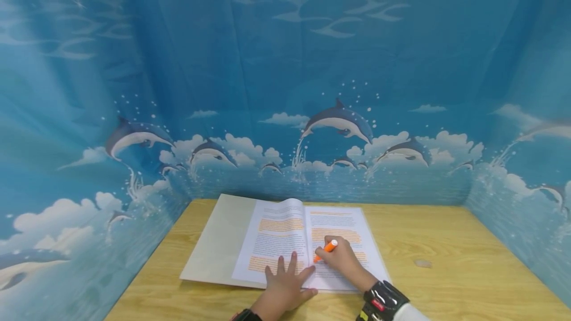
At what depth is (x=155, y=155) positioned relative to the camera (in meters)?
0.63

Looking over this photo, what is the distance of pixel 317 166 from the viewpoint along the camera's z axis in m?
0.67

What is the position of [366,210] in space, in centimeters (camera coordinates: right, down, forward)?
(28.0, 19.2, 74.1)

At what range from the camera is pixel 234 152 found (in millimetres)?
656

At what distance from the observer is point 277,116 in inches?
22.09

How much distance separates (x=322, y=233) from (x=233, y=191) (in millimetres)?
358

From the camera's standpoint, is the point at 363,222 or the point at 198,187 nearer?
the point at 363,222

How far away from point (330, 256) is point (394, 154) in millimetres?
362

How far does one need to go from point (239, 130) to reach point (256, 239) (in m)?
0.35

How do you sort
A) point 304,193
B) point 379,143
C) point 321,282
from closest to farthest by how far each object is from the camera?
1. point 321,282
2. point 379,143
3. point 304,193

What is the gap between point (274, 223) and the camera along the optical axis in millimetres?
669

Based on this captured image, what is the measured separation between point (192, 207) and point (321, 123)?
0.57m

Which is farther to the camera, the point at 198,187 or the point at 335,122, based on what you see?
the point at 198,187

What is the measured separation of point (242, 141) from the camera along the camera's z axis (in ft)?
2.06

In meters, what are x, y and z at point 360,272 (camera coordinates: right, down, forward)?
(0.154, 0.261, 0.444)

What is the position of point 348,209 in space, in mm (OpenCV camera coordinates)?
(218, 191, 743)

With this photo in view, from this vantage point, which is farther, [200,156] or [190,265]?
[200,156]

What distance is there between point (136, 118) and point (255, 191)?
1.422 feet

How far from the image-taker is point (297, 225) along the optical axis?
25.51 inches

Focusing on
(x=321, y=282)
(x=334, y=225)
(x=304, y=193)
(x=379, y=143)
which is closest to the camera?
(x=321, y=282)

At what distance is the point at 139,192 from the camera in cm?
56.9

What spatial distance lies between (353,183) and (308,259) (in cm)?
29.7

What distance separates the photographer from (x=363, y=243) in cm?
61.4
